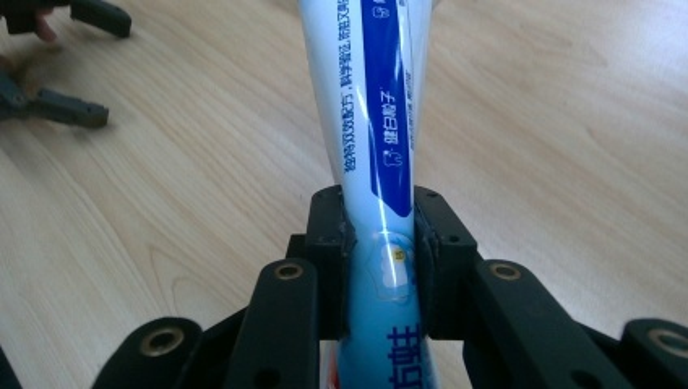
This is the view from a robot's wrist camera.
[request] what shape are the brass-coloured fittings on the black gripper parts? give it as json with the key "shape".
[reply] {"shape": "ring"}
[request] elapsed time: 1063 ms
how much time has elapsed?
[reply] 1063 ms have elapsed.
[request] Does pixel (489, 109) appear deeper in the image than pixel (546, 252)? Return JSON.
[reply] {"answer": true}
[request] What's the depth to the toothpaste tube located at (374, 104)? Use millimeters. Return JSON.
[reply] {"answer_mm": 86}
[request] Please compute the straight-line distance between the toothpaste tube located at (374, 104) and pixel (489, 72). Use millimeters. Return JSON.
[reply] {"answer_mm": 186}
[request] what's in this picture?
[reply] a black gripper is holding a blue and white tube with chinese writing on it above a light wood-grain surface, with parts of another dark gripper and a bit of a hand at the top left.
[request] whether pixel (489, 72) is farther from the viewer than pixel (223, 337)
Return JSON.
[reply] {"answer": true}
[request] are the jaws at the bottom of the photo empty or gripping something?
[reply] they're closed around something and gripping it.
